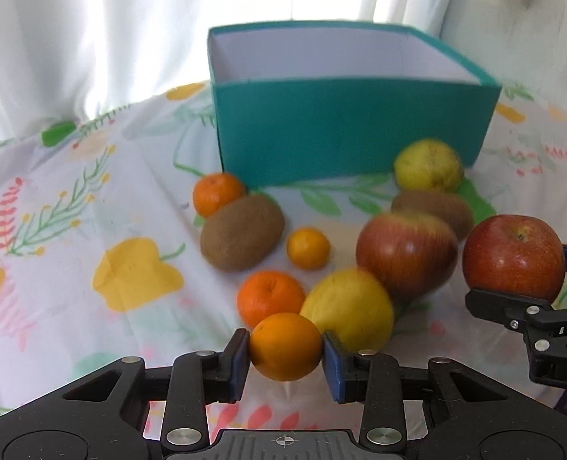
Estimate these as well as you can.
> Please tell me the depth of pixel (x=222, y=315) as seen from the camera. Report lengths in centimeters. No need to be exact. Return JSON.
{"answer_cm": 22}
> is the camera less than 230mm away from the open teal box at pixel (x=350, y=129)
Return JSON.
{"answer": false}
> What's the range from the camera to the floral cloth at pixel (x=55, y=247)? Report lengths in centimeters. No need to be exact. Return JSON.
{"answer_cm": 27}
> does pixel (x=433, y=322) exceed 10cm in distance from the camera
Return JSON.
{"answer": true}
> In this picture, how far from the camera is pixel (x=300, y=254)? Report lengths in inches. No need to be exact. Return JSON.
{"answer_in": 9}
